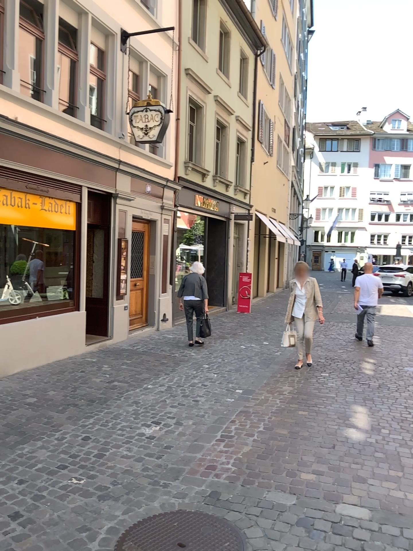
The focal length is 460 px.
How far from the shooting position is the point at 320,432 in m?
4.23

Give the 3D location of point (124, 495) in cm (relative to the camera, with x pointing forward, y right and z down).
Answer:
(306, -55, 147)

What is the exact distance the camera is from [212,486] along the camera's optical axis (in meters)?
3.21

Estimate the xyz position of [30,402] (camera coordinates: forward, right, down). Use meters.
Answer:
(4.72, -1.82, 1.32)

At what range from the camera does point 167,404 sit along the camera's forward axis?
492cm

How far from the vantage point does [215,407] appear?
4902mm

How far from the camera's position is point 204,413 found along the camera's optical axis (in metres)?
4.70

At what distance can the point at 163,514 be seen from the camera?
2.86 metres

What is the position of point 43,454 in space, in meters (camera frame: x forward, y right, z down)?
(3.60, -1.29, 1.41)

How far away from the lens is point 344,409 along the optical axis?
4.91 meters

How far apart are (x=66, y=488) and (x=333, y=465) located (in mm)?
1984

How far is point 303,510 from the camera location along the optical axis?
9.57 ft

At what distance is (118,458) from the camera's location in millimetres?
3594

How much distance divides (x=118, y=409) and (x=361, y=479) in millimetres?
2450
